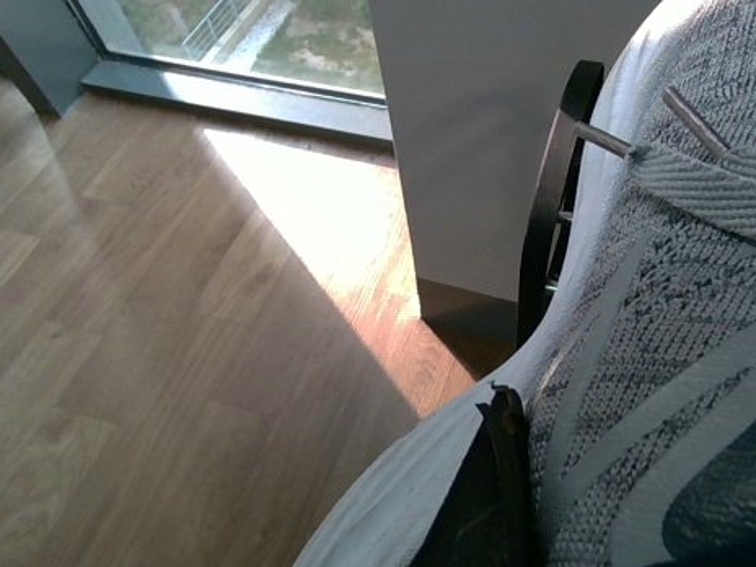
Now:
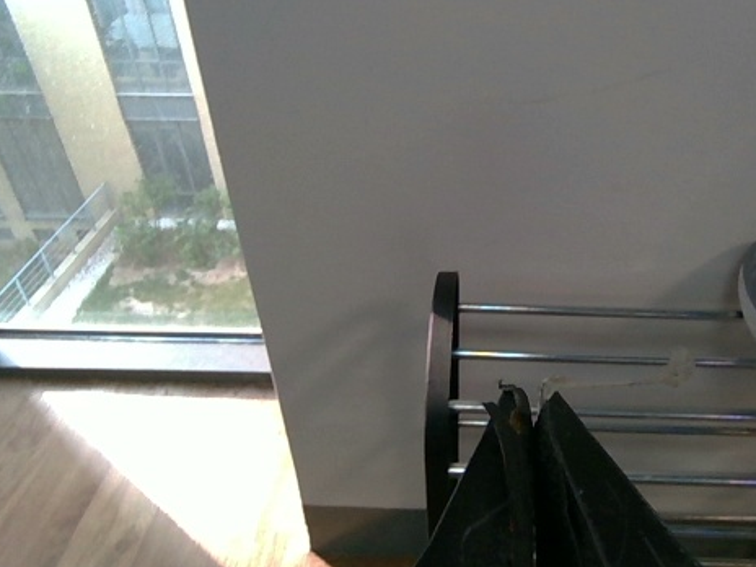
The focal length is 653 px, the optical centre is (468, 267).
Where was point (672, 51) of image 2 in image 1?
out of view
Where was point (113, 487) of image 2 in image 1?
[257, 226]
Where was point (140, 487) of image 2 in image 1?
[280, 230]
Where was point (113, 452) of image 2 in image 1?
[259, 194]
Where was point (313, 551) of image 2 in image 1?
[423, 319]
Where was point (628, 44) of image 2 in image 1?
out of view
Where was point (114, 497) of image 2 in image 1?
[258, 235]
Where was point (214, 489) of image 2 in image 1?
[343, 245]
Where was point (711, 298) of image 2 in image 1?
out of view
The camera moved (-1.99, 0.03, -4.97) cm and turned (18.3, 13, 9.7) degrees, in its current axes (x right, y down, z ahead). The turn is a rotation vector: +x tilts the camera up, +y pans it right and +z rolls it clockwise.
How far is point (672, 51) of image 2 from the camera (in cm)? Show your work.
In image 1: out of view, so can't triangulate
Depth by eye ≈ 45.4 cm
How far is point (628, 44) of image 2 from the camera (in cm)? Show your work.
In image 1: out of view, so can't triangulate
Depth by eye ≈ 45.2 cm
